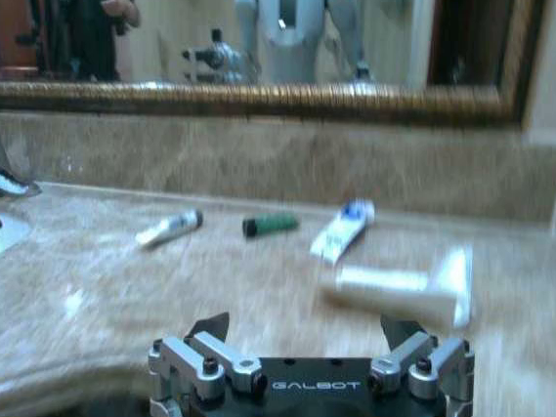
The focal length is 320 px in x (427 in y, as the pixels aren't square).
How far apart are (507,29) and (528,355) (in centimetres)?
37.1

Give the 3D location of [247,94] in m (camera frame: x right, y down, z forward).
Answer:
(-0.058, -0.164, 0.616)

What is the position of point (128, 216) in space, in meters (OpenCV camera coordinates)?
(-0.287, 0.012, 0.619)

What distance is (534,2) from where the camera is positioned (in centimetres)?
45.0

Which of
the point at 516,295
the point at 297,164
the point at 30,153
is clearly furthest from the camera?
the point at 30,153

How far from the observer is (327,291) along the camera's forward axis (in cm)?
38.7

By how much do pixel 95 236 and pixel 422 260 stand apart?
53.2 centimetres

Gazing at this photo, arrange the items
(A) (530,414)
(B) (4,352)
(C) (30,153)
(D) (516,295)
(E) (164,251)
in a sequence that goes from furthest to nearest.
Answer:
(C) (30,153) → (E) (164,251) → (D) (516,295) → (B) (4,352) → (A) (530,414)

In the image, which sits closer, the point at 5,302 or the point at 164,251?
the point at 5,302

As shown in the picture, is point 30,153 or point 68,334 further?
point 30,153

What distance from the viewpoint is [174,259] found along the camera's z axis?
0.480 m

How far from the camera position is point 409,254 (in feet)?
1.568

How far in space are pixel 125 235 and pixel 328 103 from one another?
39.6 cm

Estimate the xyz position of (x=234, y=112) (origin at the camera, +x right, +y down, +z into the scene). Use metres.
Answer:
(-0.087, -0.142, 0.639)

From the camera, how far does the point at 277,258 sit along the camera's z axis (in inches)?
18.78

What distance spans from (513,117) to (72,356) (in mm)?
659

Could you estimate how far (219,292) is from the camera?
1.333 feet

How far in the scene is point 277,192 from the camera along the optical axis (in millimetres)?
650

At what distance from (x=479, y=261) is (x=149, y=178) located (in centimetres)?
64.6

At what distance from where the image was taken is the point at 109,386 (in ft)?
1.058

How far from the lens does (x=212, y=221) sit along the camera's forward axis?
0.598 metres

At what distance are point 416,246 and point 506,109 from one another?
227 mm

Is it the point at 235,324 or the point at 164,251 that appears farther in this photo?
the point at 164,251
